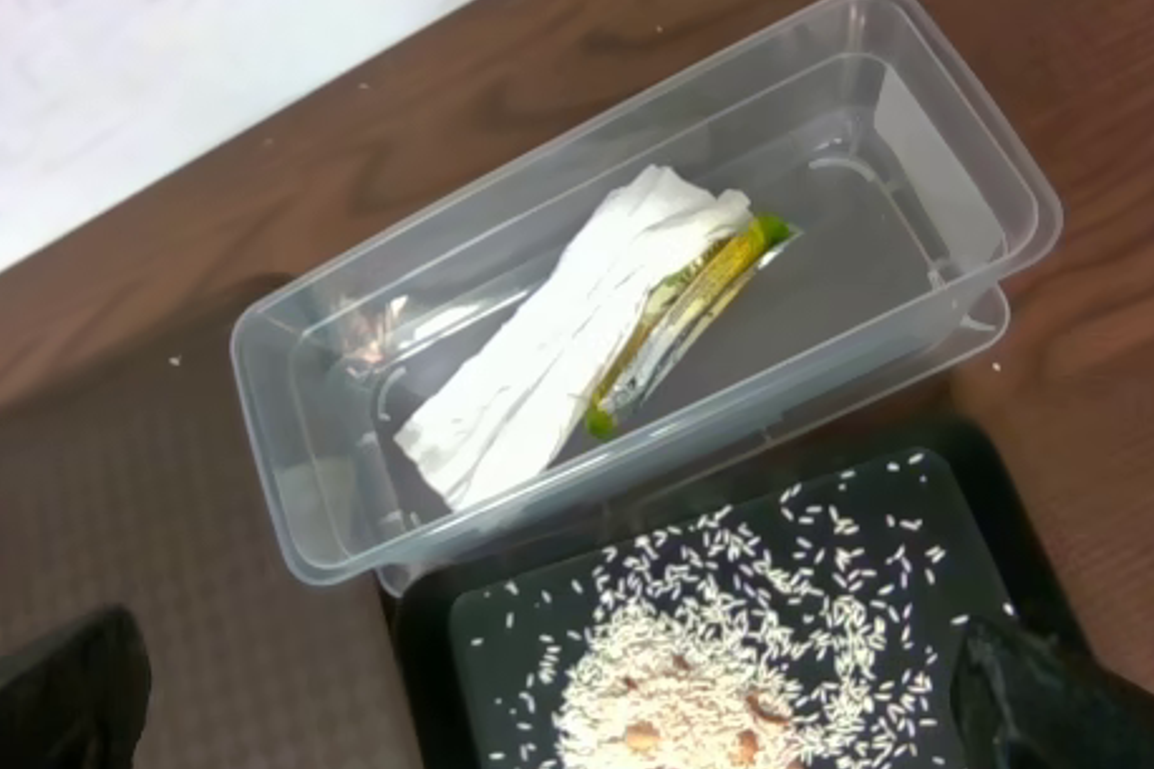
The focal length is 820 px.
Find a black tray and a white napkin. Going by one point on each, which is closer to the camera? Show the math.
Black tray: at (953, 492), depth ≈ 35.6 cm
White napkin: at (482, 437), depth ≈ 40.8 cm
Depths: 35.6 < 40.8
Closer to the camera: black tray
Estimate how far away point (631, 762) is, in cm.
36.6
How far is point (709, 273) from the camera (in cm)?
38.4
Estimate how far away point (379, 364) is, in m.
0.448
